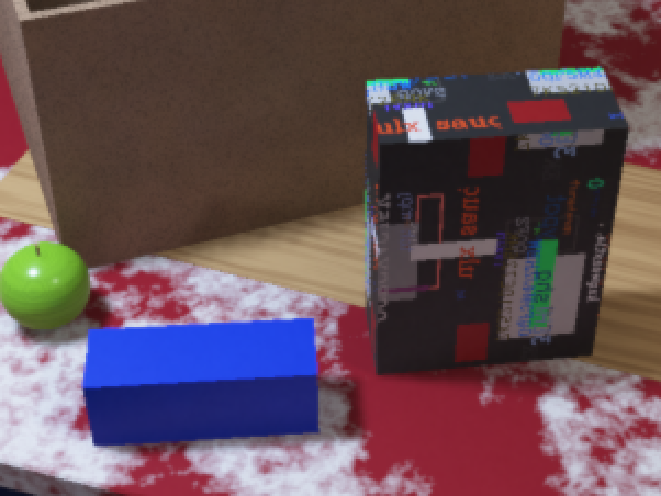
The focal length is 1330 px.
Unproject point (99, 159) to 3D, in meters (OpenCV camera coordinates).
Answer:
(-0.162, -0.063, 0.948)

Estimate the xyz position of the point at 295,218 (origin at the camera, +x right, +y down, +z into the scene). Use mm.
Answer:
(-27, -23, 1047)

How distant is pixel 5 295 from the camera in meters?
0.933

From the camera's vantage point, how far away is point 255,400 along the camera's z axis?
2.825 ft

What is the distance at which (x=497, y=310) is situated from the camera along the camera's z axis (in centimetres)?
89.2

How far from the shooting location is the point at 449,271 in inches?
33.97

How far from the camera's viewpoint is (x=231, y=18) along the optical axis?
2.987 feet

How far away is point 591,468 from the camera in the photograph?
85.8 cm

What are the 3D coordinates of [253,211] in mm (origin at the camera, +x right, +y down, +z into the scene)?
(-59, -28, 1028)

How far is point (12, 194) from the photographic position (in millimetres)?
1077

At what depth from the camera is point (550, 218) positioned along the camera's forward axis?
33.12 inches

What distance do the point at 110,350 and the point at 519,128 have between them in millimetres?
299

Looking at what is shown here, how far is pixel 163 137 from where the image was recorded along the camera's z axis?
0.955 m
